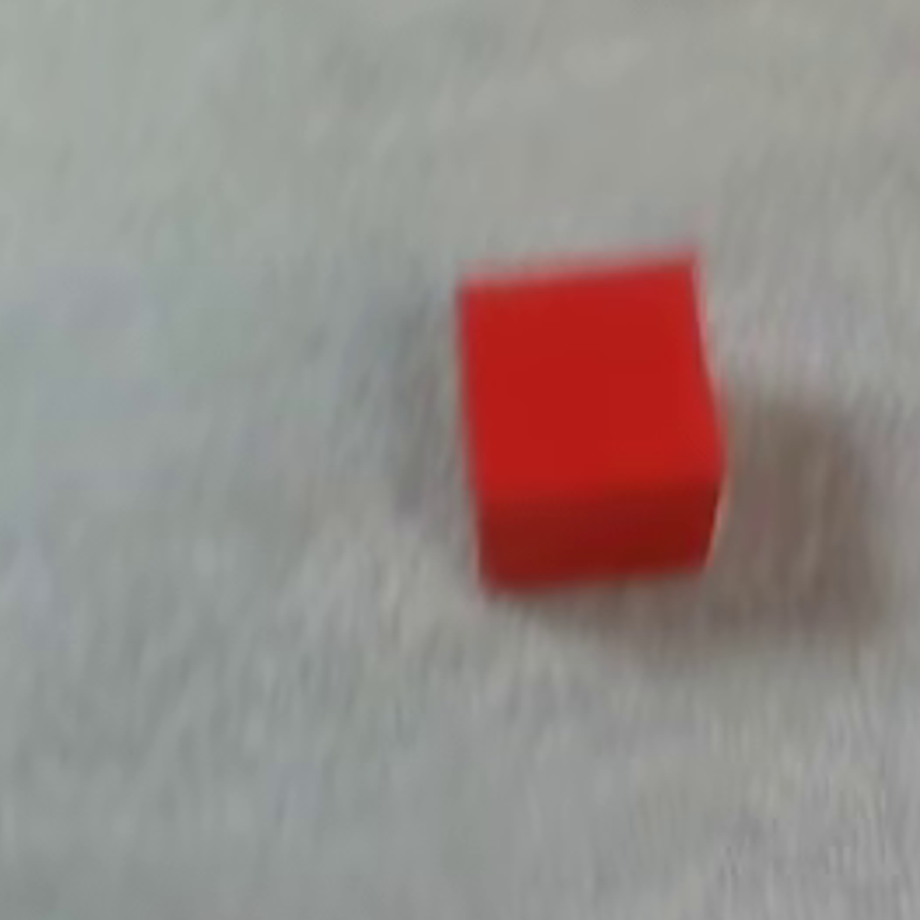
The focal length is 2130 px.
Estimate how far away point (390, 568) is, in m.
0.37
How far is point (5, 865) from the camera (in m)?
0.36
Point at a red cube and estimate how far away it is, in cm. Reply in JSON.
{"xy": [596, 439], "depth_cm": 33.3}
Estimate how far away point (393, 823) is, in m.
0.36
